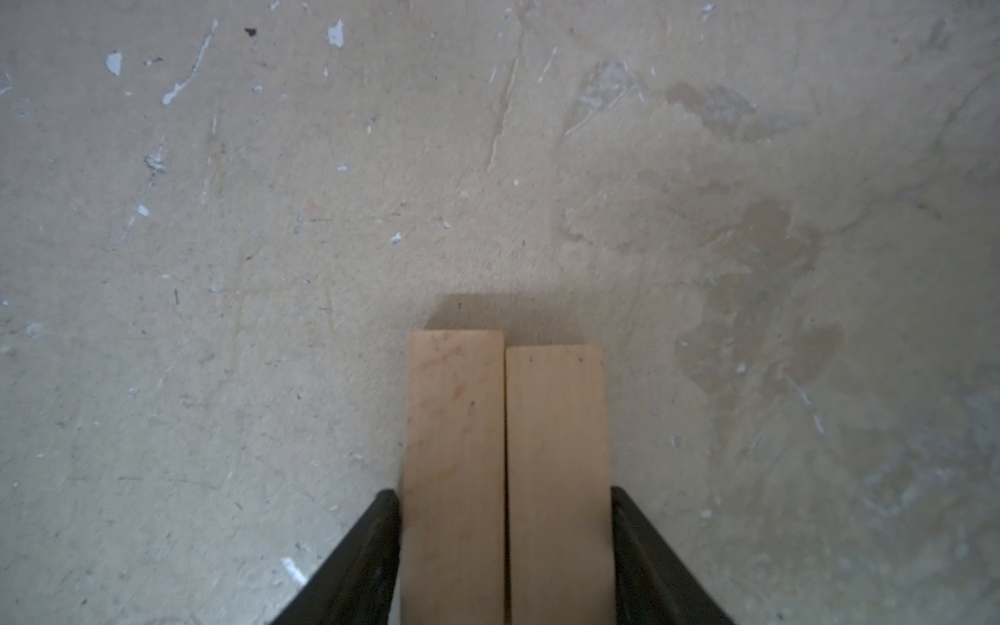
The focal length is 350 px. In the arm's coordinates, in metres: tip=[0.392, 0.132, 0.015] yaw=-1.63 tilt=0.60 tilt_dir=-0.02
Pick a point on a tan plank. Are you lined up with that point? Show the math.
Tan plank: pixel (453, 459)
Spot straight below the gripper: (495, 511)
Error right in the image ≈ -0.010 m
Error up in the image ≈ 0.015 m
Image right, in the arm's axes = (cos(yaw), sin(yaw)) = (cos(-1.63), sin(-1.63)) = (-0.059, -0.998)
Image up, in the arm's axes = (-sin(yaw), cos(yaw)) = (0.998, -0.059)
Move = error right * image right + error up * image up = -0.010 * (-0.059, -0.998) + 0.015 * (0.998, -0.059) = (0.016, 0.009) m
New position = tip + move = (0.392, 0.132) + (0.016, 0.009) = (0.408, 0.141) m
Length of the move = sqrt(0.016^2 + 0.009^2) = 0.018 m
Lined up (within 0.02 m)? 0.018 < 0.02, so yes
